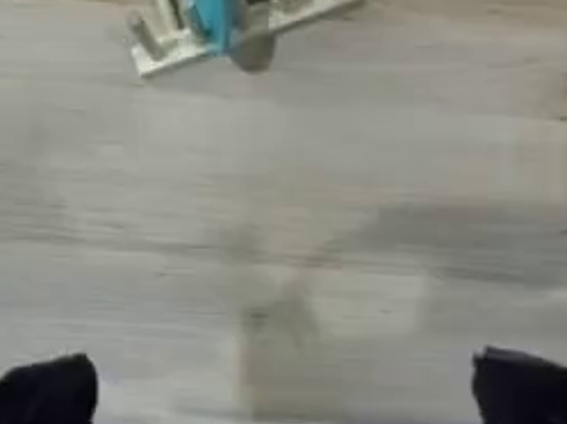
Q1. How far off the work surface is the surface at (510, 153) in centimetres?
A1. About 0.0 cm

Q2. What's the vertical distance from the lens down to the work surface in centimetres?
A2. About 46.5 cm

